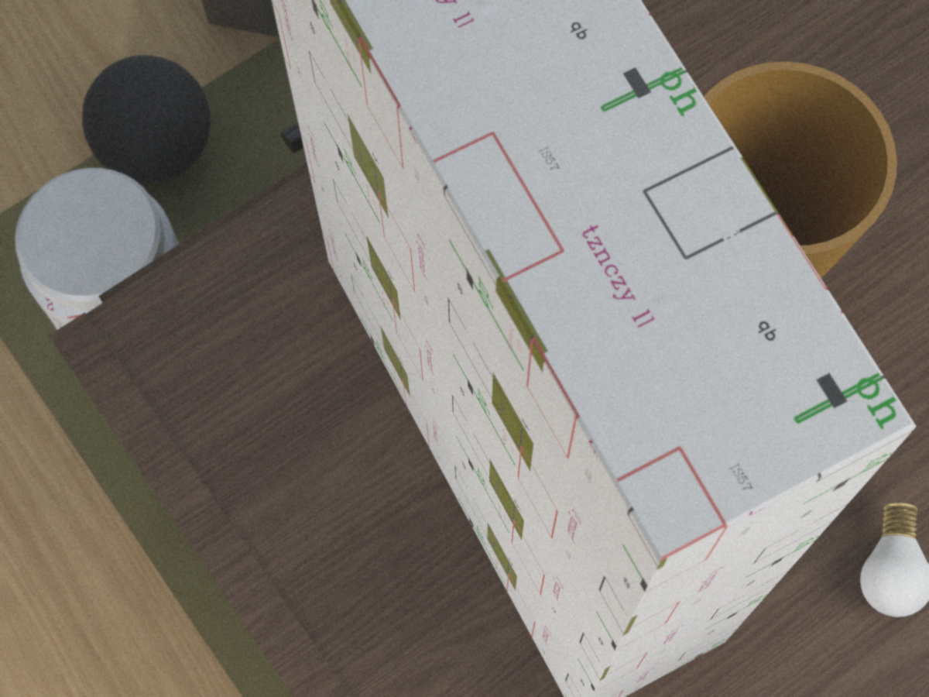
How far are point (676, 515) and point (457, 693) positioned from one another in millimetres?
270

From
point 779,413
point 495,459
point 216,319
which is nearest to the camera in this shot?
point 779,413

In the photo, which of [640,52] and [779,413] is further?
[640,52]

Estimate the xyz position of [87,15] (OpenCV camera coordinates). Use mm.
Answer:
(-208, -184, 909)

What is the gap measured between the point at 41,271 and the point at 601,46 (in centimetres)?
44.1

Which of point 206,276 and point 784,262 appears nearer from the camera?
point 784,262

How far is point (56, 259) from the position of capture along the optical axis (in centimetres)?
73.9

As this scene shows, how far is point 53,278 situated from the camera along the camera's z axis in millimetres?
737

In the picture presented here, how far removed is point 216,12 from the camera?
892 mm

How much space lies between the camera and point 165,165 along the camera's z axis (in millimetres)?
835

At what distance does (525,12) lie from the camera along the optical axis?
14.14 inches

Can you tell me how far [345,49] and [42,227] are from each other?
1.318ft

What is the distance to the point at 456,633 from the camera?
22.87 inches

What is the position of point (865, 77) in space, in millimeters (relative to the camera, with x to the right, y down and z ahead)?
(159, -107, 653)

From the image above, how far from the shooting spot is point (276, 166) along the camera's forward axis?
0.878 metres

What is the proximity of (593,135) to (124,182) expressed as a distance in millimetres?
443

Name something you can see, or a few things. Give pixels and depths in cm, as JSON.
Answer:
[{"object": "bulb", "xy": [896, 565], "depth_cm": 56.4}]

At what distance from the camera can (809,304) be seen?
336 mm
